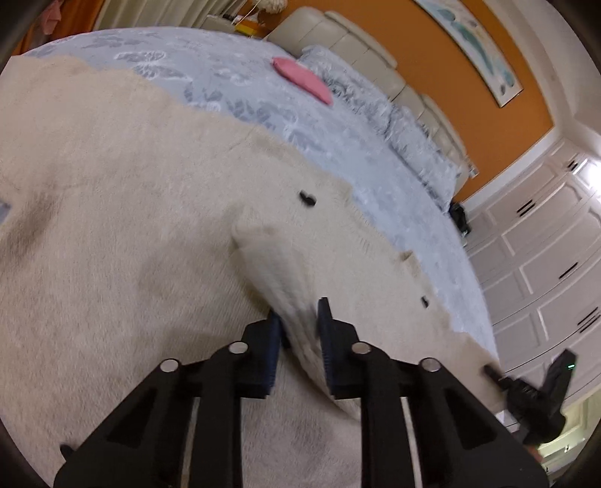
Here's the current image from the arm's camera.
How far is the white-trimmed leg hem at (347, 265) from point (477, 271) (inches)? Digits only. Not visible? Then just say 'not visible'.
not visible
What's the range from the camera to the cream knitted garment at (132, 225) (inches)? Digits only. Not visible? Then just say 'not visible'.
4.3
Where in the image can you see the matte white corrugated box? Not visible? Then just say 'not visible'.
not visible
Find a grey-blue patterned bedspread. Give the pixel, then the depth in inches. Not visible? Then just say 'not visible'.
(233, 75), 13.1 inches
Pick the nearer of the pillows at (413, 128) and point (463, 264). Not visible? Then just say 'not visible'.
point (463, 264)
